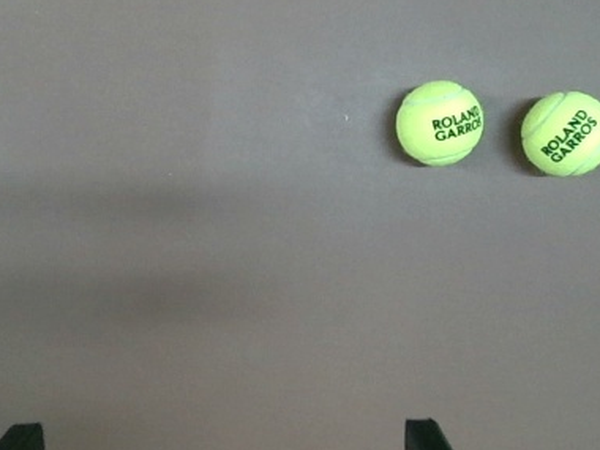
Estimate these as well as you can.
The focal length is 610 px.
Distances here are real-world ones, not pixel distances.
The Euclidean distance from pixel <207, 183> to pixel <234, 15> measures 147 mm.
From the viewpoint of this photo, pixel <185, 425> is 557 mm away.
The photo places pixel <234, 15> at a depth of 515 mm.
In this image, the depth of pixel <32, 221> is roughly 527 mm.
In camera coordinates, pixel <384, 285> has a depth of 550 mm.
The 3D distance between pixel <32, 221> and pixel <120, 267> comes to 88 mm.
